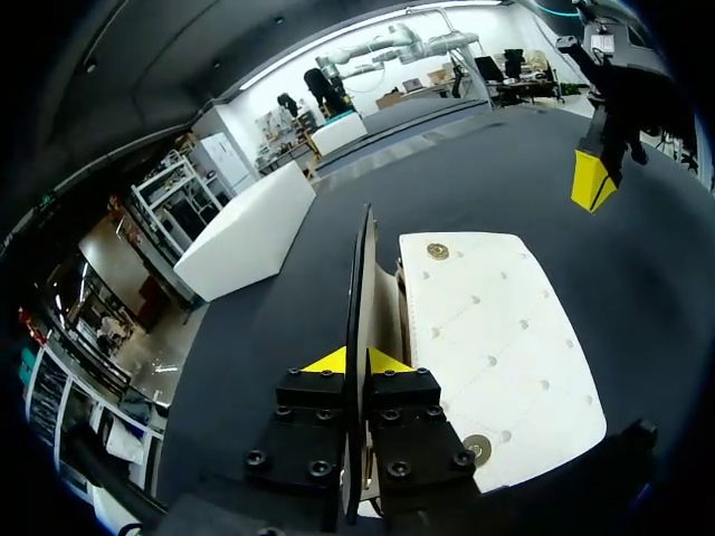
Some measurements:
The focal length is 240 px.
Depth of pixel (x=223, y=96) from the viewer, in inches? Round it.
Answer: It's about 145in away.
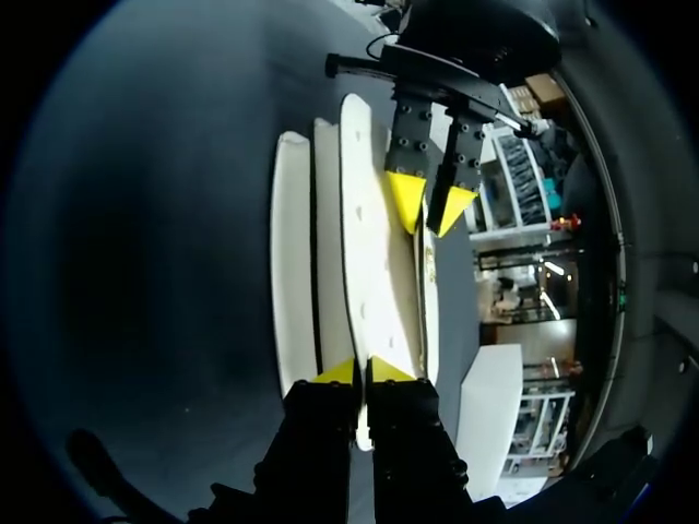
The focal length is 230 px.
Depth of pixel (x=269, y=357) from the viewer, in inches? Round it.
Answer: It's about 5in away.
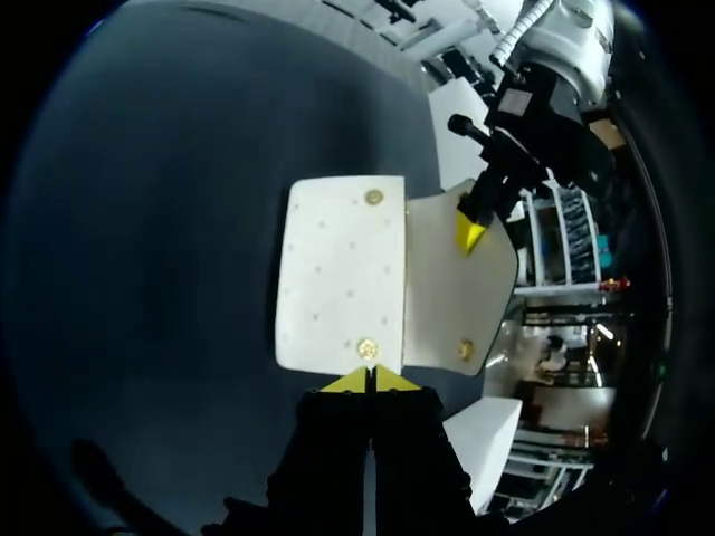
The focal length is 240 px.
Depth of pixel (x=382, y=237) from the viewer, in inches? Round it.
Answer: It's about 9in away.
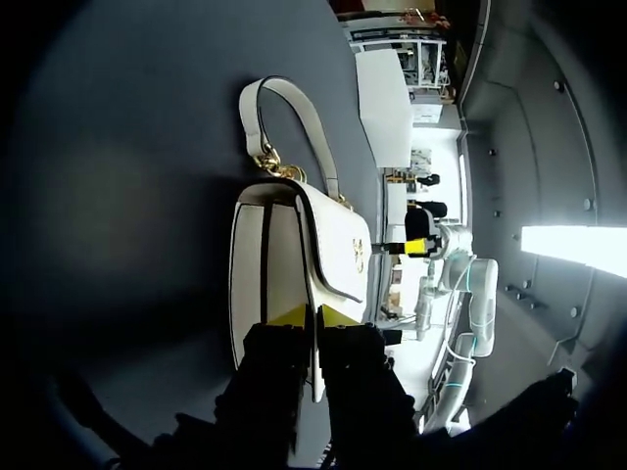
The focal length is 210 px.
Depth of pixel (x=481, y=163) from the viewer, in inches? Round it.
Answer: It's about 140in away.
